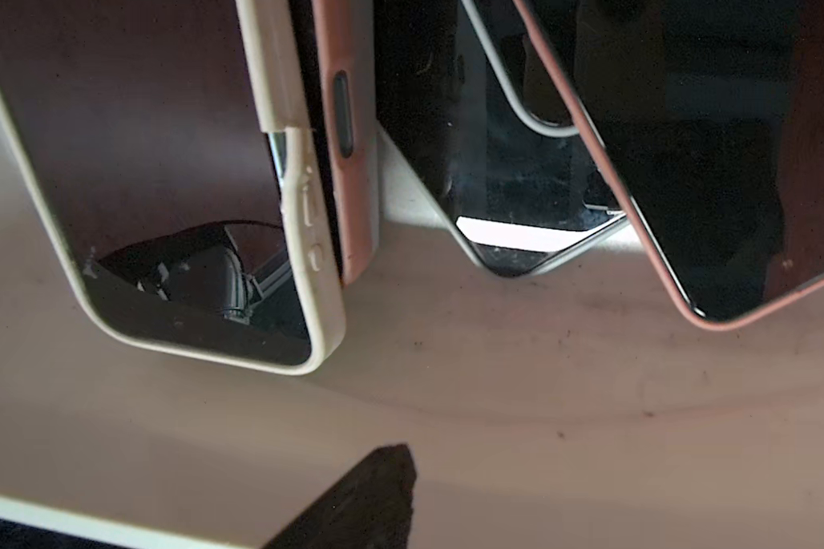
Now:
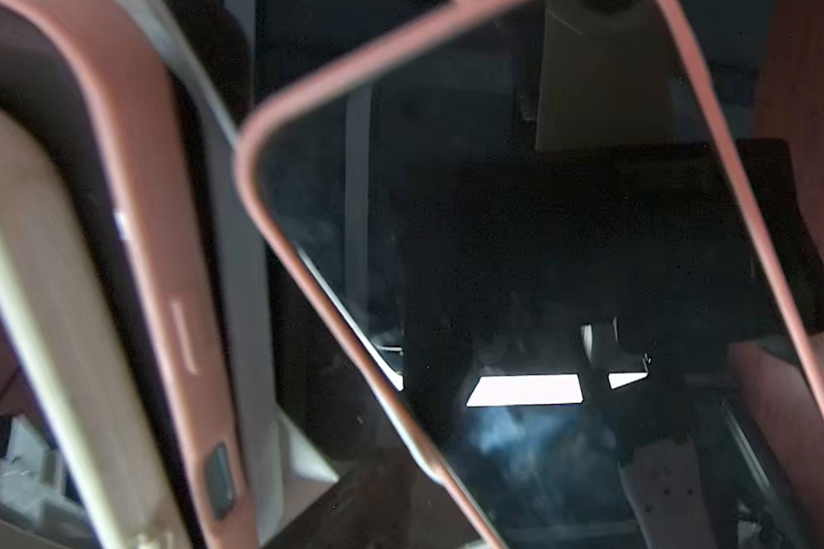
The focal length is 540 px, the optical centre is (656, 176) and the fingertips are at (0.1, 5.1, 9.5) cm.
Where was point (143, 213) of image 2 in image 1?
out of view
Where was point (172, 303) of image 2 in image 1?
out of view
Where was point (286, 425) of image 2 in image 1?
[383, 144]
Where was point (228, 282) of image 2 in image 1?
out of view
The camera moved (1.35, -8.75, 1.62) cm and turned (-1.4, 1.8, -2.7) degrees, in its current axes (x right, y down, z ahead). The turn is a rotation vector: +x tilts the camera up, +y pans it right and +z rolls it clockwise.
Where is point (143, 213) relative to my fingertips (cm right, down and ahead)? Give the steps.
Match in image 1: out of view, so can't triangulate
Estimated depth ≈ 9.2 cm
Right of the camera = (x - centre x) * depth / focal length = (143 - 656) * 9.2 / 540 = -8.7 cm
Down from the camera = (y - centre y) * depth / focal length = (213 - 176) * 9.2 / 540 = 0.6 cm
Offset = (right, down, depth) - fingertips = (-8.7, 0.6, 9.2) - (0.1, 5.1, 9.5) = (-8.8, -4.5, -0.3) cm
Would the fingertips close on that exact spot? no
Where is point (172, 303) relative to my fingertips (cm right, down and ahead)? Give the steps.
Match in image 1: out of view, so can't triangulate
Estimated depth ≈ 10.1 cm
Right of the camera ≈ -9.1 cm
Down from the camera ≈ 2.2 cm
Offset = (right, down, depth) - fingertips = (-9.1, 2.2, 10.1) - (0.1, 5.1, 9.5) = (-9.2, -2.9, 0.6) cm
Would the fingertips close on that exact spot? no
